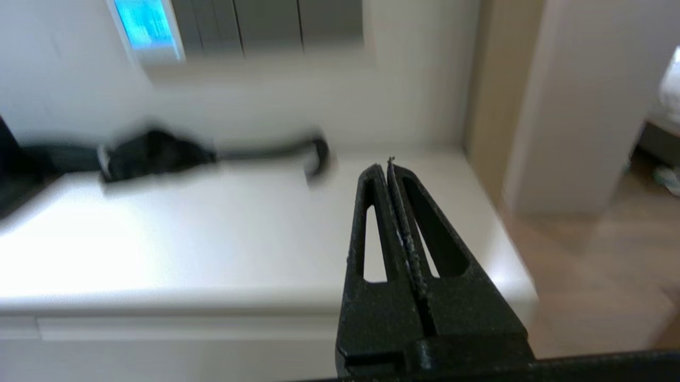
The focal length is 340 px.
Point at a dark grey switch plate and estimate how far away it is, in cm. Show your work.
Location: (268, 16)
Edges: (240, 27), (299, 22)
Span in pixels = sqrt((299 - 240)^2 + (27 - 22)^2) = 59 px
Actual span ≈ 8.7 cm
Distance = focal length * actual span / span in pixels = 340 * 8.7 / 59 = 50.1 cm
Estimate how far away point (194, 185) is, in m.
0.472
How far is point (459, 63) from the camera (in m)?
0.510
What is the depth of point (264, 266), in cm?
36.0
